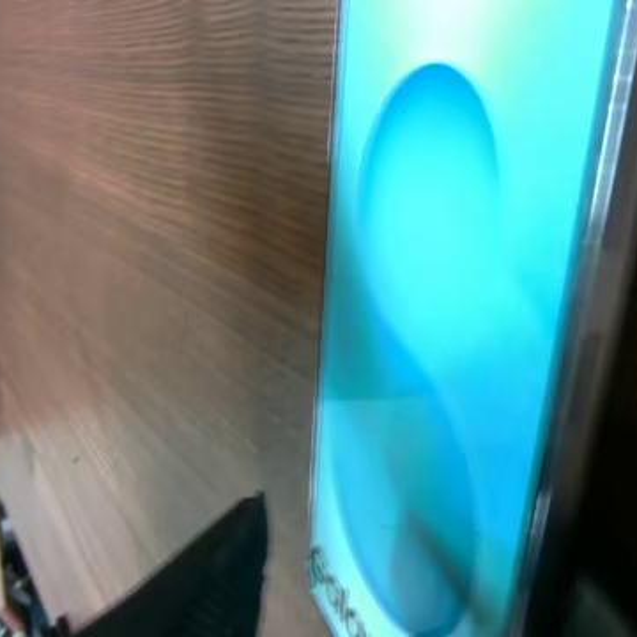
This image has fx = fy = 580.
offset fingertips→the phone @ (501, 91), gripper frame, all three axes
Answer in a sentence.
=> The three-part move needed to put the fingertips on the phone is 1.3cm to the right, 6.7cm up and 0.8cm forward.
